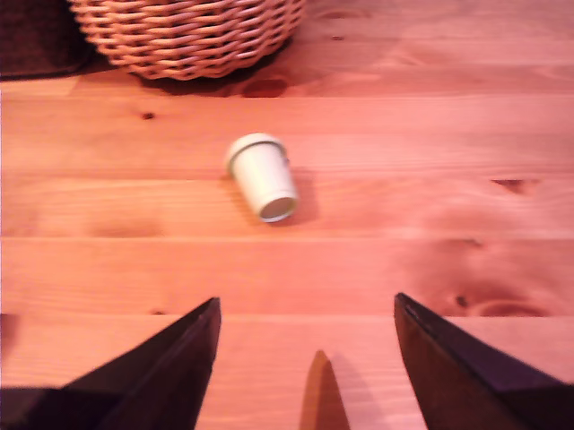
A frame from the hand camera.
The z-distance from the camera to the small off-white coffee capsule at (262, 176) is 21.6 centimetres.
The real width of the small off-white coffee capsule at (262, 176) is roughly 2.9 centimetres.
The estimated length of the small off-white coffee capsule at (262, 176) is 5.0 centimetres.
